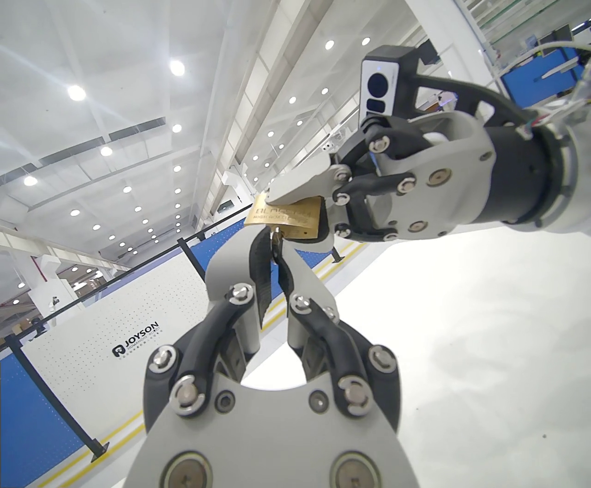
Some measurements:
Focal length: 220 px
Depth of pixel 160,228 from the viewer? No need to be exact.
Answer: 7980 mm
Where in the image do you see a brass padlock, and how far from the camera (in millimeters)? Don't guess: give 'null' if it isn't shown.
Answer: 286,218, 141 mm
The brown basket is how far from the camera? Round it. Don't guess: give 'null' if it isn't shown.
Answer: null
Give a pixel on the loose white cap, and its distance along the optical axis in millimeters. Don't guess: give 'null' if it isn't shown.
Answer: null
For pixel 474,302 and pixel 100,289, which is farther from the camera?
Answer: pixel 100,289
